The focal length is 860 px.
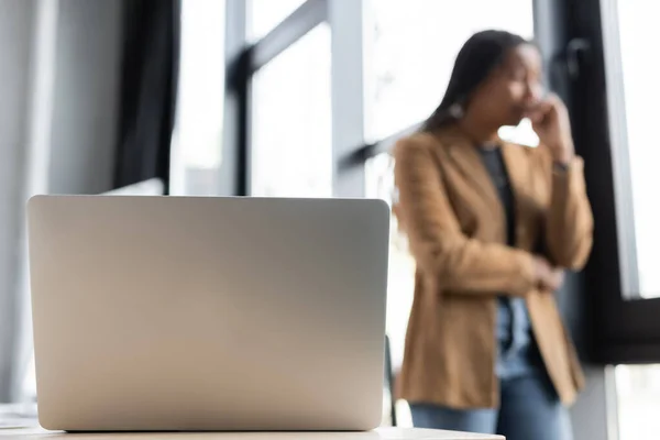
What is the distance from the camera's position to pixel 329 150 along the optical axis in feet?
10.1

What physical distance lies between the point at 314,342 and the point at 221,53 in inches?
123

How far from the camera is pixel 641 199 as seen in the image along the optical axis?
6.68 feet

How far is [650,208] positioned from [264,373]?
1.33m

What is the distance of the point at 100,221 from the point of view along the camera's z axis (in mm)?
977

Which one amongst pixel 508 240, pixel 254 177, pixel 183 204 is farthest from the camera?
pixel 254 177

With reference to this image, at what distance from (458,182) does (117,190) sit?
110 inches

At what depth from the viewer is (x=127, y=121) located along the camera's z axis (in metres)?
4.36

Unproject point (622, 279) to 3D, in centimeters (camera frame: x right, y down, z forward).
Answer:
(68, 14, 200)

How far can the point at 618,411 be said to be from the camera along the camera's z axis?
2.05m

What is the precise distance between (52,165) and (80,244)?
3.38m

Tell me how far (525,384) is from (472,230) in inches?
13.6

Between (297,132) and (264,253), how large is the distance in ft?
8.25

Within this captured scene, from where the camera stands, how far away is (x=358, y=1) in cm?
309

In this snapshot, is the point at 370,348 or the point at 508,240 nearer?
the point at 370,348

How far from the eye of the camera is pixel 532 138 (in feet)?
7.34

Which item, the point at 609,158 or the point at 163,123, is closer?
the point at 609,158

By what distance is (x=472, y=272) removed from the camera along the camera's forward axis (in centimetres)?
179

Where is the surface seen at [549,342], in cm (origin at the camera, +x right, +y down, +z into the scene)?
(45, 25, 179)

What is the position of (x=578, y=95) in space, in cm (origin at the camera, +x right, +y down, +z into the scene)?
(62, -31, 213)

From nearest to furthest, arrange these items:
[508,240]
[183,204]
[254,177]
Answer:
1. [183,204]
2. [508,240]
3. [254,177]

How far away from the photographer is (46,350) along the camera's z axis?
98cm

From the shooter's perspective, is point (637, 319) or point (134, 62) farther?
point (134, 62)
